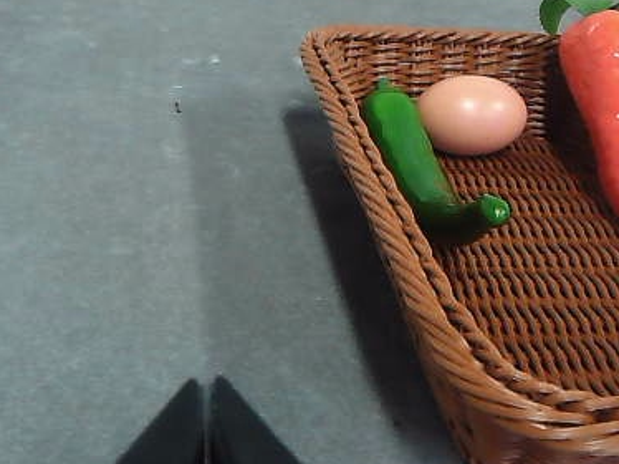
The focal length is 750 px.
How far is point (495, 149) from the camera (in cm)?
41.3
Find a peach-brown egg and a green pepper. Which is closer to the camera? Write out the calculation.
Peach-brown egg: pixel (472, 113), depth ≈ 40.2 cm
Green pepper: pixel (419, 159), depth ≈ 36.4 cm
Depths: 36.4 < 40.2
Answer: green pepper
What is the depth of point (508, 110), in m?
0.405
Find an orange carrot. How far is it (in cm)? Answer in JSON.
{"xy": [618, 118], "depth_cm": 38.2}
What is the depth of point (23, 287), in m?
0.331
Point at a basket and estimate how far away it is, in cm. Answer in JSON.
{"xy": [444, 319], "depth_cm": 23.0}
